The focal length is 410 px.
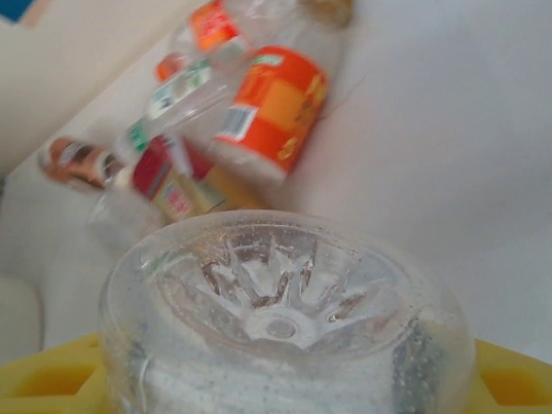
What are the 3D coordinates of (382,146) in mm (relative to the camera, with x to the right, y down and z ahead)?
(71, -41, 270)

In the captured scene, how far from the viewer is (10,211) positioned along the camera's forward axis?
68.8 cm

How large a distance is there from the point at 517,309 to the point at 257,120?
18.2 centimetres

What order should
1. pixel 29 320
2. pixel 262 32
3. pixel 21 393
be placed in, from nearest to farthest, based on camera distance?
pixel 21 393 < pixel 262 32 < pixel 29 320

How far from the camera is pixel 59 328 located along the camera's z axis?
0.478m

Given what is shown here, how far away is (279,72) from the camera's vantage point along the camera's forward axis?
26.8cm

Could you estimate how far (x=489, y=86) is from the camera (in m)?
0.235

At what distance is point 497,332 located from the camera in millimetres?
202

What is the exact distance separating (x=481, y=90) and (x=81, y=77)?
520mm

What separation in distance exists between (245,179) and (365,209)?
84 millimetres

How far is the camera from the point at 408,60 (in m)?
0.274

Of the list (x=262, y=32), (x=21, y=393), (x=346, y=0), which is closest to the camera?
(x=21, y=393)

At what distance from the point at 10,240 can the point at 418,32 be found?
67.5 cm

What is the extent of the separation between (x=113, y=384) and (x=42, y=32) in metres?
0.548

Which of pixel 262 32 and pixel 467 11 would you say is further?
pixel 262 32

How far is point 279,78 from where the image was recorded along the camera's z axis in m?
0.267

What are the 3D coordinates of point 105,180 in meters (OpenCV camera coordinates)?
(-0.181, -0.028, 0.426)

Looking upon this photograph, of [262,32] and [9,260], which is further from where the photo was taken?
[9,260]

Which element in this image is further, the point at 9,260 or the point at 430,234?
the point at 9,260

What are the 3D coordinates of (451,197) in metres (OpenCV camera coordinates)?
(0.101, -0.005, 0.233)

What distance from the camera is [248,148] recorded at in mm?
262

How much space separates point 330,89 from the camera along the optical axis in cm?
31.0

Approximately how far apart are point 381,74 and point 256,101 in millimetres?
93
